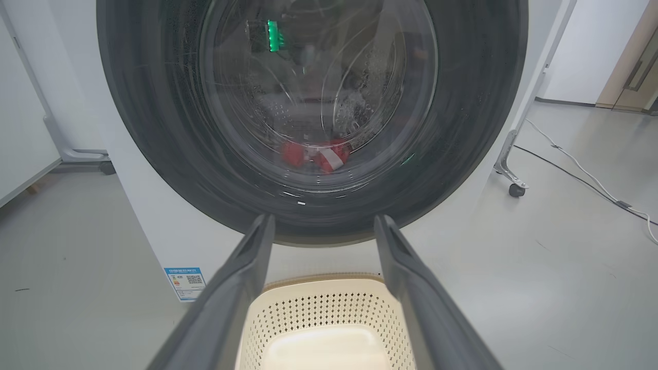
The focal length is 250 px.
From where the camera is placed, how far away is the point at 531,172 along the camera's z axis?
3.770 feet

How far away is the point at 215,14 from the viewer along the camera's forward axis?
26.4 centimetres

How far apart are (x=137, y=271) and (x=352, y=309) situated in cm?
49.9

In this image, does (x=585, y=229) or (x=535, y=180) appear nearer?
(x=585, y=229)

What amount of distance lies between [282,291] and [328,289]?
78 mm

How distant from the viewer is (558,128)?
5.833 feet

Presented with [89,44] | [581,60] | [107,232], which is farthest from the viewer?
[581,60]

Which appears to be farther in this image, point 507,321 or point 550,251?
point 550,251

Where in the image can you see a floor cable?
[591,185]

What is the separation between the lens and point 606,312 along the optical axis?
547 millimetres

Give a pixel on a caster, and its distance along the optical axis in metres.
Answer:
[517, 191], 0.961 metres

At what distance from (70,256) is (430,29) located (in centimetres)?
88.7

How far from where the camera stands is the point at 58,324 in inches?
17.60

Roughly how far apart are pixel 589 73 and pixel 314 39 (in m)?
3.255

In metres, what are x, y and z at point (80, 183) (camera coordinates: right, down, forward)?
(-0.857, 0.011, 0.825)

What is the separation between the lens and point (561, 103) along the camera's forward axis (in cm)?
240.9

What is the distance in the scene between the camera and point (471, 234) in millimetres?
760

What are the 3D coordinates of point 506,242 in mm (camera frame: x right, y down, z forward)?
(530, 186, 743)

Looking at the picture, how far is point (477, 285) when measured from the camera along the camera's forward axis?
1.954 ft
